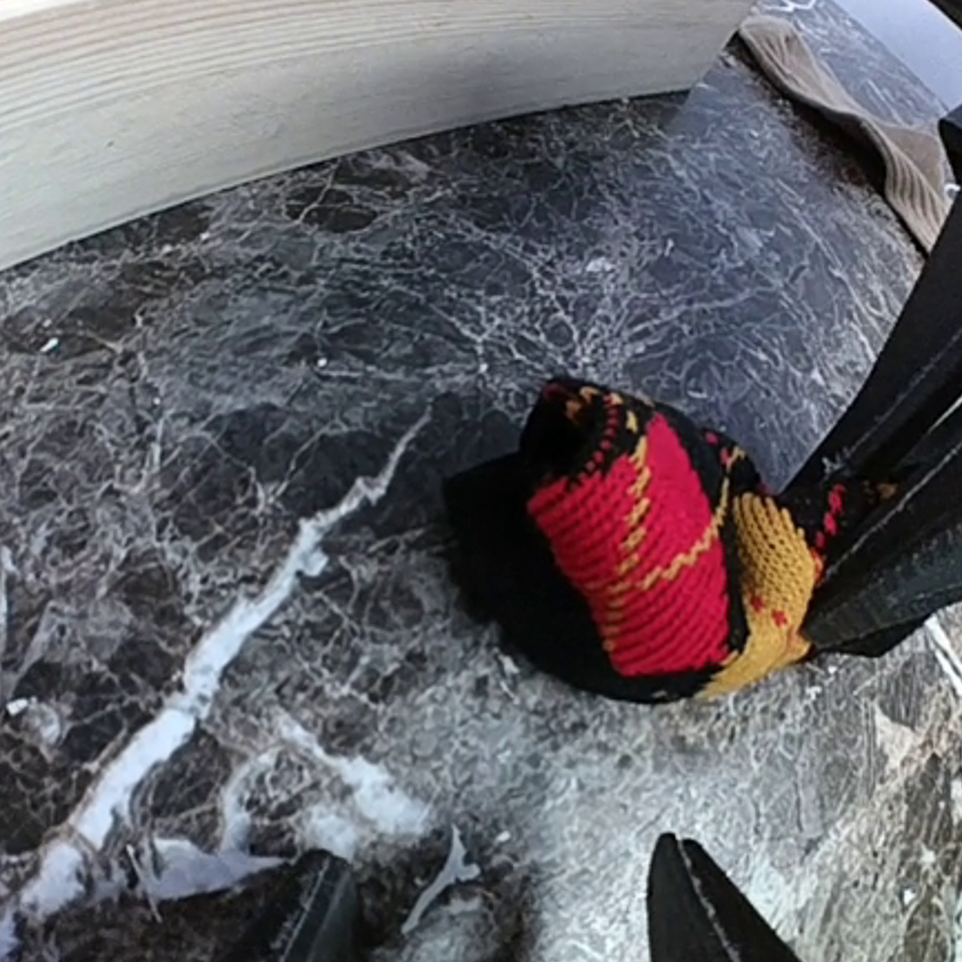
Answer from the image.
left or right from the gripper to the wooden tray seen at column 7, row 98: left
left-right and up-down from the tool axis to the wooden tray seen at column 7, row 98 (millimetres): left by 76 / up by 103
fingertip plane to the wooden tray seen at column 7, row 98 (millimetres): 44
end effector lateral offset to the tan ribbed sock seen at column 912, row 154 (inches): right by 8.0
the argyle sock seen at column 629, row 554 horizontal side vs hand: right
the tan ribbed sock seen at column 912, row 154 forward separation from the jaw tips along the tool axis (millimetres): 282
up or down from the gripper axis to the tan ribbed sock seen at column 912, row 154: up
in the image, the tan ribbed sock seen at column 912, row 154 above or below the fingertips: above
